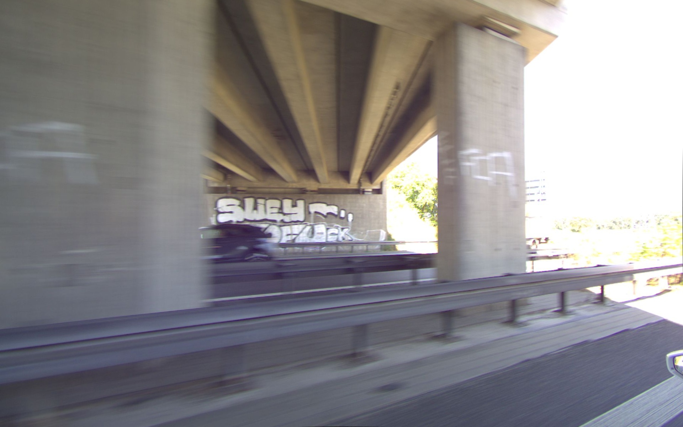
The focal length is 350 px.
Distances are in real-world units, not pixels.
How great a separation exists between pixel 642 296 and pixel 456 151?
16.7 ft

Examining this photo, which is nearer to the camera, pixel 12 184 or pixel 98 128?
pixel 12 184

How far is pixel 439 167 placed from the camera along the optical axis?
5.60m

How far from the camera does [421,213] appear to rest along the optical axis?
4730 cm

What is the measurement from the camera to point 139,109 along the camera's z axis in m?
3.21

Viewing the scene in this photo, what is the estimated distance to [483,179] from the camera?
18.8 ft

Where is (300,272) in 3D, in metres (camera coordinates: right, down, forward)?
(-0.76, 0.95, 6.16)

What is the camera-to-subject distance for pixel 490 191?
5.76 meters

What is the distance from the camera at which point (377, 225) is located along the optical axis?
102 ft

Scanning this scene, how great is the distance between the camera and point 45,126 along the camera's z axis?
288cm

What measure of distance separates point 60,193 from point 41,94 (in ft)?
2.57

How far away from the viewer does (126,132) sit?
3.16 meters

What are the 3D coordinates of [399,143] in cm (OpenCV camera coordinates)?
(289, -363, 1824)

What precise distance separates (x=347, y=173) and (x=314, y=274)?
24.0m

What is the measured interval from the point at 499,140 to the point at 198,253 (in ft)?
16.5

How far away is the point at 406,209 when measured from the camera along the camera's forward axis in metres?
41.2

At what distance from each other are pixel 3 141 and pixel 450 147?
16.7ft

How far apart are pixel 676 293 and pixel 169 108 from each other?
9558 mm

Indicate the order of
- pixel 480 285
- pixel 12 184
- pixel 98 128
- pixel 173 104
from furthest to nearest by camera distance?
pixel 480 285, pixel 173 104, pixel 98 128, pixel 12 184

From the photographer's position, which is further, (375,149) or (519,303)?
(375,149)

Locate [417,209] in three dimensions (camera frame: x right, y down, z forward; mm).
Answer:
(9711, -918, 46642)

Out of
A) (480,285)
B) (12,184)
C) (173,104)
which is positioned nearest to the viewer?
(12,184)

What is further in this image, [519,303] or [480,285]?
[519,303]
